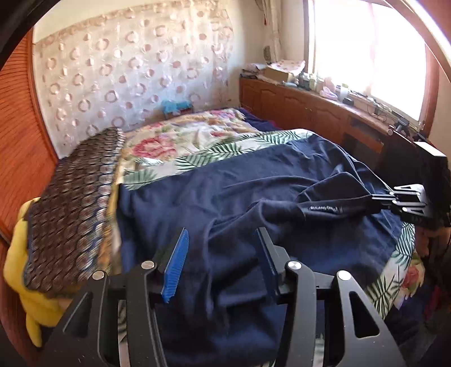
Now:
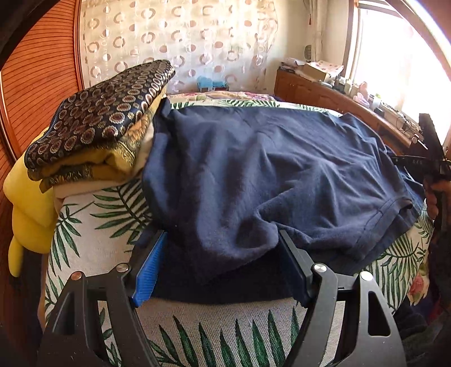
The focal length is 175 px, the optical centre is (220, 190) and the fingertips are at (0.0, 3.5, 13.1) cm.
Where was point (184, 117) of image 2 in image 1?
[144, 206]
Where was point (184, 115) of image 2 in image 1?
[144, 201]
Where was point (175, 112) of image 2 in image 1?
[134, 198]
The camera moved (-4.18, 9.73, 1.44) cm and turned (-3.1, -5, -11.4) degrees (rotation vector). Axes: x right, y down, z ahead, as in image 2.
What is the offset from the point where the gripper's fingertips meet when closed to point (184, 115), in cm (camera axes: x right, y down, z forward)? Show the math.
In image 1: (144, 201)
Lens distortion: too large to triangulate
Depth ~ 23.6 cm
Right of the camera ~ -5.3 cm
Down from the camera ~ -11.0 cm
From the fingertips = (right, down, depth) - fingertips = (-5.3, -11.0, 23.6) - (0.0, 3.5, 13.1) = (-5.3, -14.5, 10.5) cm
Between the fingers? no
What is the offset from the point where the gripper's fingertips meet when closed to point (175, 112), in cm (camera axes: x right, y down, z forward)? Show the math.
In image 1: (134, 198)
Lens distortion: too large to triangulate
Depth ~ 23.8 cm
Right of the camera ~ -6.9 cm
Down from the camera ~ -11.7 cm
From the fingertips = (right, down, depth) - fingertips = (-6.9, -11.7, 23.8) - (0.0, 3.5, 13.1) = (-6.9, -15.2, 10.7) cm
Between the fingers? no
